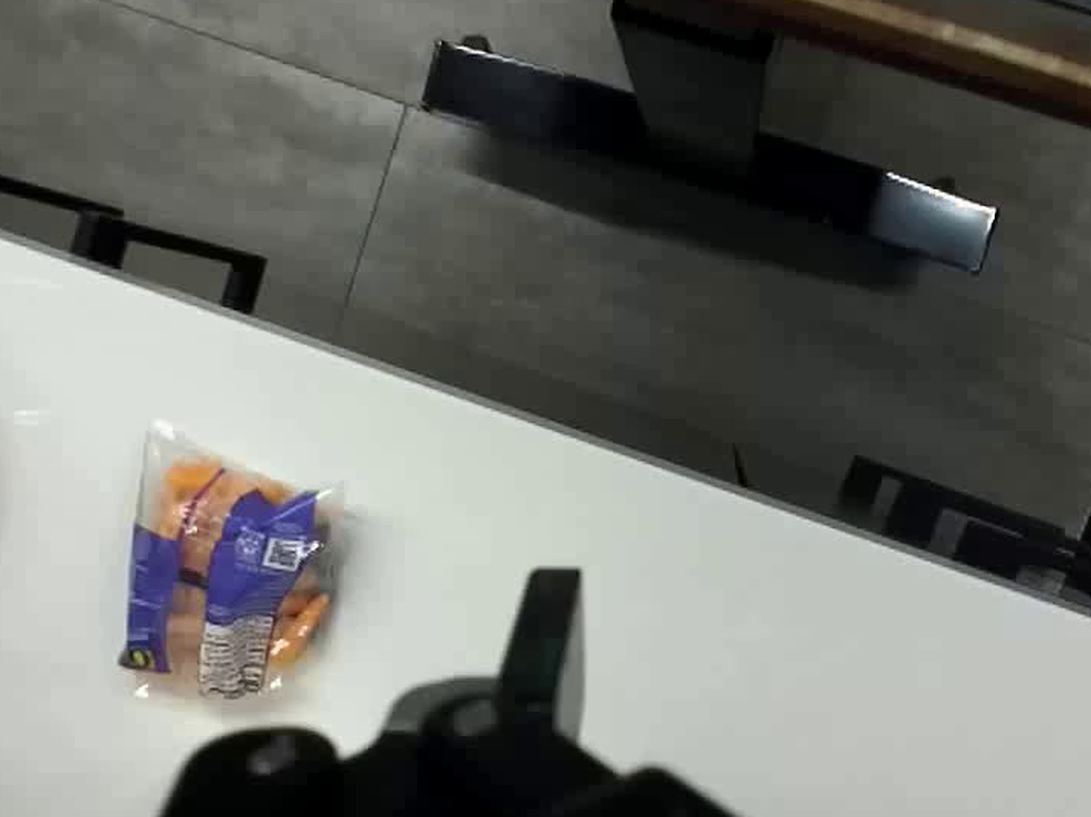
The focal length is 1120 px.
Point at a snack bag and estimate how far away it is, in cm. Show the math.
Position in the image: (229, 605)
Edge pixels: (218, 698), (242, 467)
Size in pixels = √((242 - 218)² + (698 - 467)²) = 232 px
Real size ≈ 9.7 cm
Depth = focal length × real size / size in pixels = 1120 × 9.7 / 232 = 46.8 cm
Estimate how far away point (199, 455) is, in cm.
48.2
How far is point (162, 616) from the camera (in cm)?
46.6
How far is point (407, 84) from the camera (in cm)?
133.5
